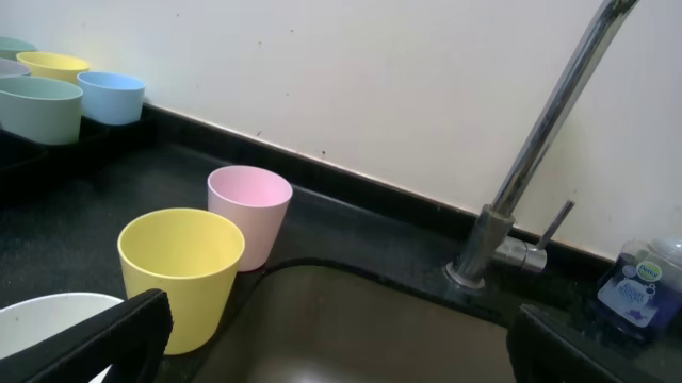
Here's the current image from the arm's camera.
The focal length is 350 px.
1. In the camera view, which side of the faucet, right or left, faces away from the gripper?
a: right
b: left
a
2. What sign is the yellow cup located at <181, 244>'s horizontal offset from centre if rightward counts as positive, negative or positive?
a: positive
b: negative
b
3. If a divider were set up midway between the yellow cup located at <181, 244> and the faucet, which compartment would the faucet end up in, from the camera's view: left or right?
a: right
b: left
a
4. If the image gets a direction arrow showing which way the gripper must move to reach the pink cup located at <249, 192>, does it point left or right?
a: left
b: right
a
